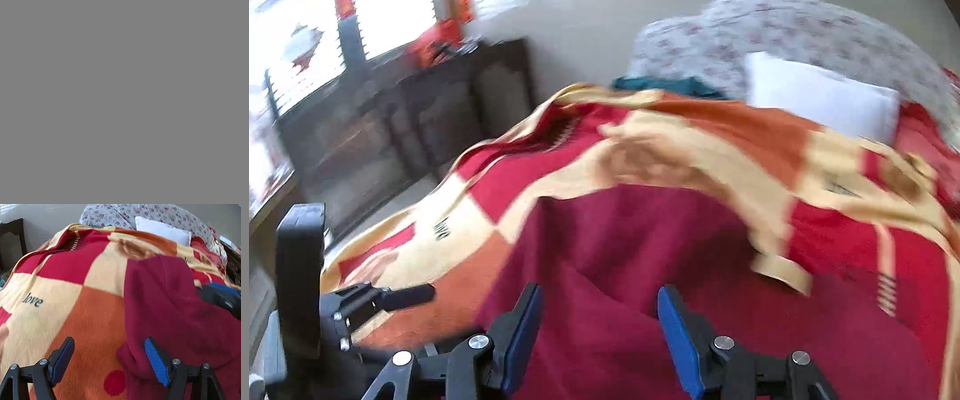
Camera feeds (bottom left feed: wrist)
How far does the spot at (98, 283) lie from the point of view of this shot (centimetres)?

17.6 cm

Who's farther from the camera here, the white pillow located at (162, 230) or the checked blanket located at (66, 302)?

the white pillow

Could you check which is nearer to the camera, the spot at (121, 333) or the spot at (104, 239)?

the spot at (121, 333)

